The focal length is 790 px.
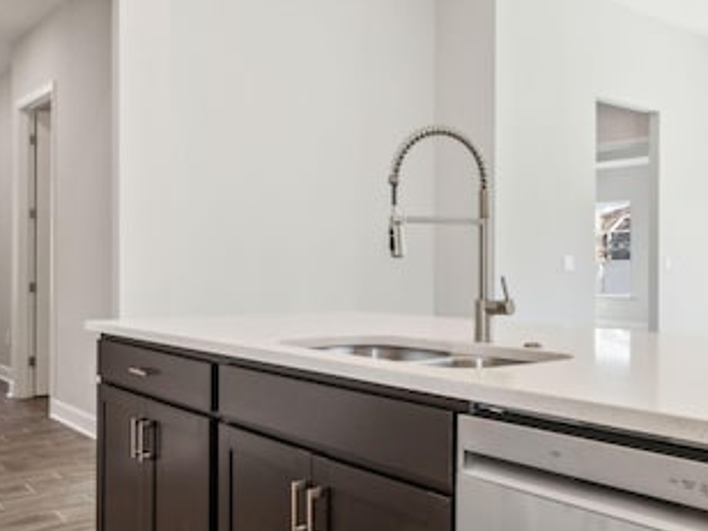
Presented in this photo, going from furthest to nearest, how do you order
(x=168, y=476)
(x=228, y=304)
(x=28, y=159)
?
(x=28, y=159) → (x=228, y=304) → (x=168, y=476)

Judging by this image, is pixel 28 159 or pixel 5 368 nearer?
pixel 28 159

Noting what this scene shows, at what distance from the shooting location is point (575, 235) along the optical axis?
18.9ft

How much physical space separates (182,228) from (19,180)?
249 centimetres

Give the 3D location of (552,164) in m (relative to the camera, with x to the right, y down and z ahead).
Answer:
(1.44, -0.73, 5.63)

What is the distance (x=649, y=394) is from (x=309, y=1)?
4.49 metres

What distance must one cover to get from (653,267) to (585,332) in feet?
15.4

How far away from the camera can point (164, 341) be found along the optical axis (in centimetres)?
214

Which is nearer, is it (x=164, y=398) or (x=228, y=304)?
(x=164, y=398)

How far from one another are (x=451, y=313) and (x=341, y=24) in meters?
2.10

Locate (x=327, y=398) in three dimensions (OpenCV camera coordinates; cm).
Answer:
(-5, 26, 156)

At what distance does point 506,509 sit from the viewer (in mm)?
1186

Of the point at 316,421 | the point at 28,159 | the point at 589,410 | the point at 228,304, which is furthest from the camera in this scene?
the point at 28,159

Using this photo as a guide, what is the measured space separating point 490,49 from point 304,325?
3.50m

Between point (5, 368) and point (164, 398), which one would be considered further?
point (5, 368)

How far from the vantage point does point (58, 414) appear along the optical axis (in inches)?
207

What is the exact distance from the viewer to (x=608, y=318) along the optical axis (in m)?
9.87

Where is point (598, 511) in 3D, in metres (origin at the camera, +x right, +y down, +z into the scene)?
(0.34, 0.34, 1.06)

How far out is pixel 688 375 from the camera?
1304mm

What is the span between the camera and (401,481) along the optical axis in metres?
1.39

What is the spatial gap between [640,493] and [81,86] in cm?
478

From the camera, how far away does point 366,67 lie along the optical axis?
17.7 feet

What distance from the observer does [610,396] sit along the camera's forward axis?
110cm
